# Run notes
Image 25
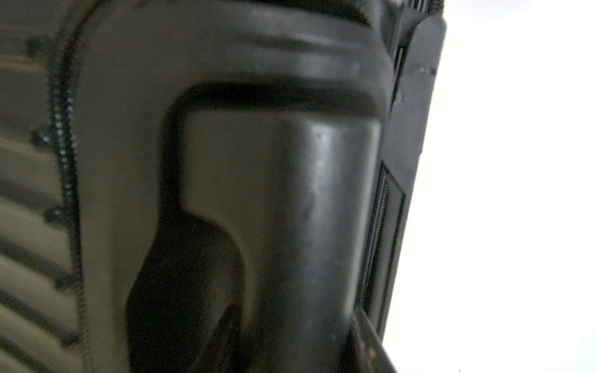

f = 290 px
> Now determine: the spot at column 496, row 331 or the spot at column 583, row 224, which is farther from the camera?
the spot at column 496, row 331
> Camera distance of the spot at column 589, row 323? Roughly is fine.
24 cm
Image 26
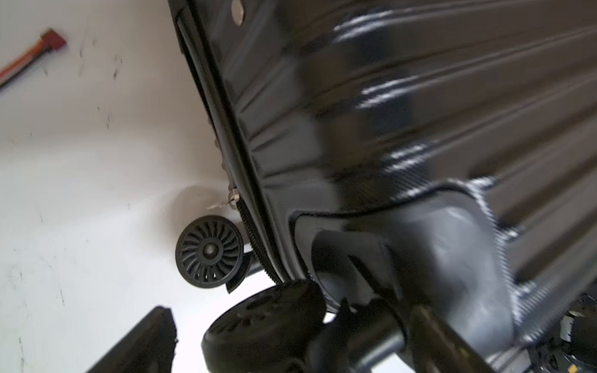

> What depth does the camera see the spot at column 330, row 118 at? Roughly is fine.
9 cm
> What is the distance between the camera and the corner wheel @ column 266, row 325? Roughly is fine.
10 cm
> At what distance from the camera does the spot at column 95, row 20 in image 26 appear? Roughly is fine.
23 cm
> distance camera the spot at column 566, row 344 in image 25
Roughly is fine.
24 cm
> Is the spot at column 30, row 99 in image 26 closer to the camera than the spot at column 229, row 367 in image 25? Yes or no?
no
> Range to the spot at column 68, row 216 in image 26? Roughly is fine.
22 cm
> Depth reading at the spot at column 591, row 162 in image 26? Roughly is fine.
13 cm
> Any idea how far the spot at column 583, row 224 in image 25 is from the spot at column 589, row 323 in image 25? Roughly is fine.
7 cm
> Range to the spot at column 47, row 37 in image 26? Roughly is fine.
21 cm
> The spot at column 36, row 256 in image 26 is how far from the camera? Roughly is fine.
22 cm
